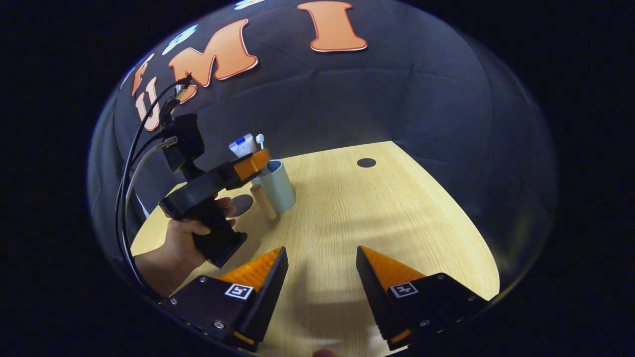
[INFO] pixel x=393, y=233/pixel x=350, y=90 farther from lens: Pixel x=350, y=90.
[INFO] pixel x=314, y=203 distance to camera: 0.337 m.
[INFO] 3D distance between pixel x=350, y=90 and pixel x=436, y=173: 0.472 m.
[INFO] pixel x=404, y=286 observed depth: 0.065 m.
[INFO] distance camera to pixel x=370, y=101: 0.415 m.
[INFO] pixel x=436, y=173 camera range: 0.505 m.
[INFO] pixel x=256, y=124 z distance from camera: 0.467 m.
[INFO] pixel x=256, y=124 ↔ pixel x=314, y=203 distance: 0.357 m.
